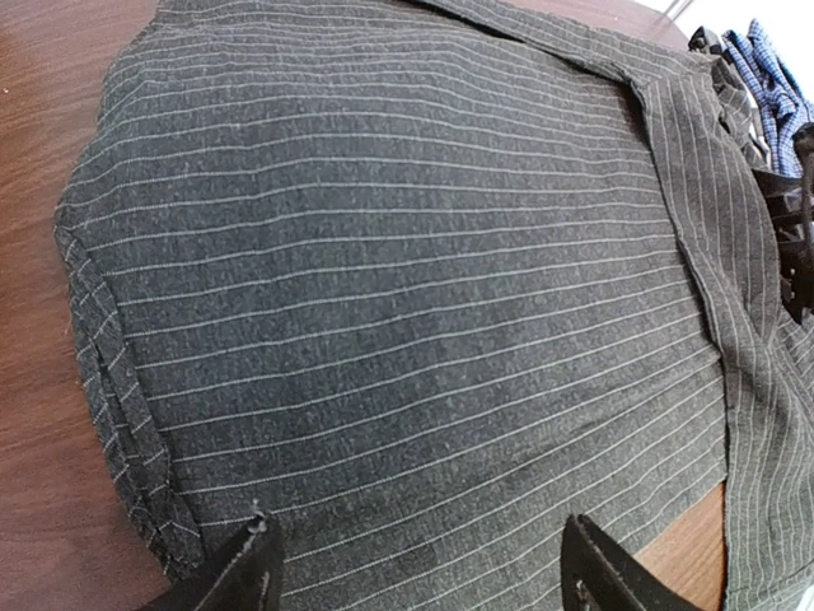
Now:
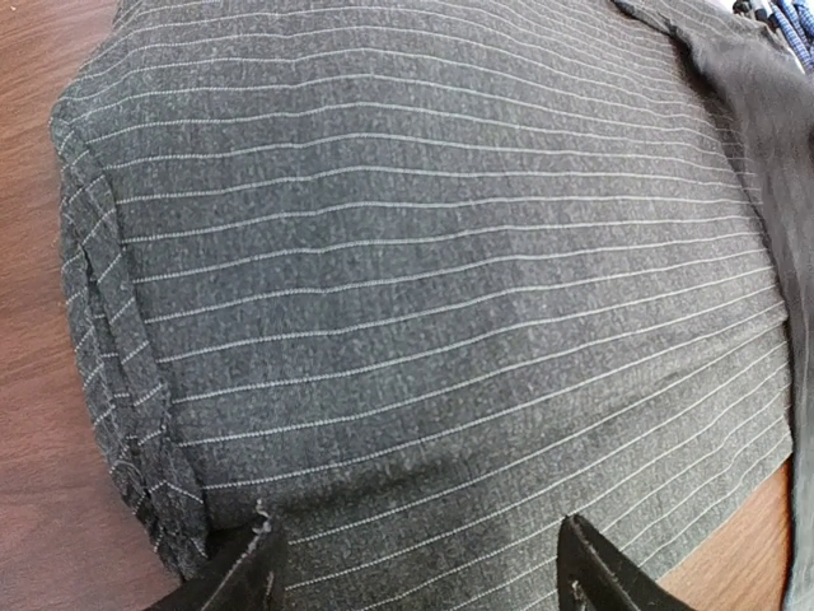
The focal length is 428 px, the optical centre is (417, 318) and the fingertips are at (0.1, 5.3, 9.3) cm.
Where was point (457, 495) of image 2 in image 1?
[392, 529]
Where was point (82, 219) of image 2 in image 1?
[91, 319]
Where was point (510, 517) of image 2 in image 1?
[436, 546]
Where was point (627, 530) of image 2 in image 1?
[543, 556]
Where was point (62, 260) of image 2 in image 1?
[76, 348]
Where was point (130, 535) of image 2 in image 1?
[143, 561]
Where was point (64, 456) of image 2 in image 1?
[88, 501]
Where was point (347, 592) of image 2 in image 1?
[310, 603]
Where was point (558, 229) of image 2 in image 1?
[483, 305]
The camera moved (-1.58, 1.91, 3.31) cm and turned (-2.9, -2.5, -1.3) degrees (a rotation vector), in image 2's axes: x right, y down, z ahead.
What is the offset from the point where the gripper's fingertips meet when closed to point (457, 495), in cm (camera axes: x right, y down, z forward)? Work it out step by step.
Match in image 1: (392, 529)
Lens distortion: too large to triangulate
Depth ≈ 11.1 cm
Right of the camera ≈ 1.1 cm
Down from the camera ≈ 4.9 cm
From the fingertips = (right, down, depth) - fingertips = (1.1, 4.9, 11.1) - (0.1, 5.3, 9.3) = (1.0, -0.4, 1.8) cm
Is that point where the fingertips would close? no
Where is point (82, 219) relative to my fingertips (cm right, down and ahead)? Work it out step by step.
Match in image 1: (91, 319)
Lens distortion: too large to triangulate
Depth ≈ 9.8 cm
Right of the camera ≈ -10.0 cm
Down from the camera ≈ -2.9 cm
From the fingertips = (right, down, depth) - fingertips = (-10.0, -2.9, 9.8) - (0.1, 5.3, 9.3) = (-10.1, -8.2, 0.5) cm
Is that point where the fingertips would close? no
